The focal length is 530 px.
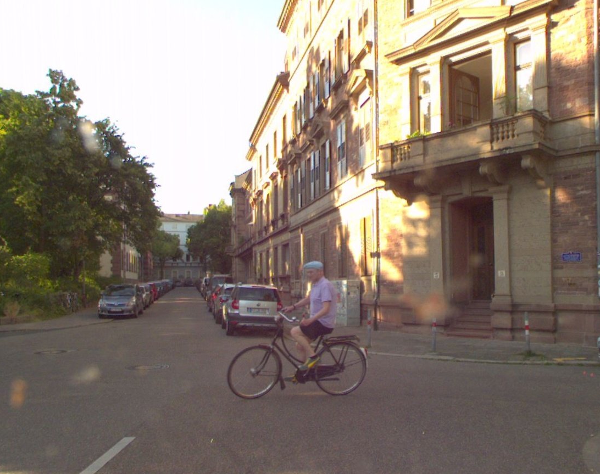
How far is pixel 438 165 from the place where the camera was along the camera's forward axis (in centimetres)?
1435

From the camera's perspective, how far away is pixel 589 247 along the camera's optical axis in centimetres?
1273

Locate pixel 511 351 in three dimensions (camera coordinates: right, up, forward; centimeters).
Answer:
(479, -257, 1194)

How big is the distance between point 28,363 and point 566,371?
999 cm

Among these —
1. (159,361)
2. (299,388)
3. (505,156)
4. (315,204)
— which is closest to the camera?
(299,388)

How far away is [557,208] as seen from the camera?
13328 mm

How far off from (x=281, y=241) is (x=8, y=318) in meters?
16.9

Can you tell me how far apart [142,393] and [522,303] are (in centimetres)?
1027

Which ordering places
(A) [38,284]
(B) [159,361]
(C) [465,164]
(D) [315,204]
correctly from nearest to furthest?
(B) [159,361] → (C) [465,164] → (D) [315,204] → (A) [38,284]

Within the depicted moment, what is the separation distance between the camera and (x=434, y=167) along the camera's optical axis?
14582 mm

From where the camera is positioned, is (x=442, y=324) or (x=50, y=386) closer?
(x=50, y=386)

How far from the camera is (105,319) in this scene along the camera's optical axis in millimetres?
23632

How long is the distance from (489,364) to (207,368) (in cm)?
545

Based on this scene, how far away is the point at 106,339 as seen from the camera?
1444 centimetres

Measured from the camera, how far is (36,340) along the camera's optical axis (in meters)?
14.7

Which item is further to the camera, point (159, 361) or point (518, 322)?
point (518, 322)

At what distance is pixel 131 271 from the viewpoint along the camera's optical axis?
68191mm

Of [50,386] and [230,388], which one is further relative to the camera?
[50,386]

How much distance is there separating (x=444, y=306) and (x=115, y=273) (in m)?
47.7

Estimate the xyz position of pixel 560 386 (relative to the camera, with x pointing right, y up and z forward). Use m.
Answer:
(3.74, -2.14, 7.53)

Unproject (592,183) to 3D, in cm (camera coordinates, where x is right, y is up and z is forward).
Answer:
(696, 124, 1282)

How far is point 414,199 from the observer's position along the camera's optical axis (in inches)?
639

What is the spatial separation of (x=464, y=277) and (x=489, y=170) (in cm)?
376
